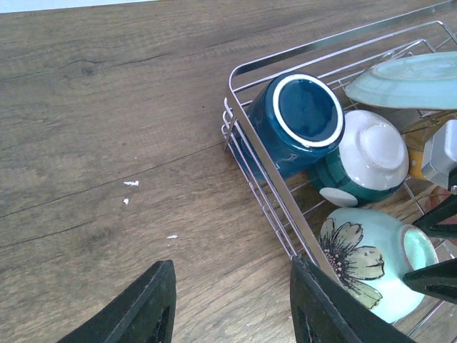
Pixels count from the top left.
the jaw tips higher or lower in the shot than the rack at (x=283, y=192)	lower
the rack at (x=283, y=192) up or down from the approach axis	down
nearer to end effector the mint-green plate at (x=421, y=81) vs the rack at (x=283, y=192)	rack
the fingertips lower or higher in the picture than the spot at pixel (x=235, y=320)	higher
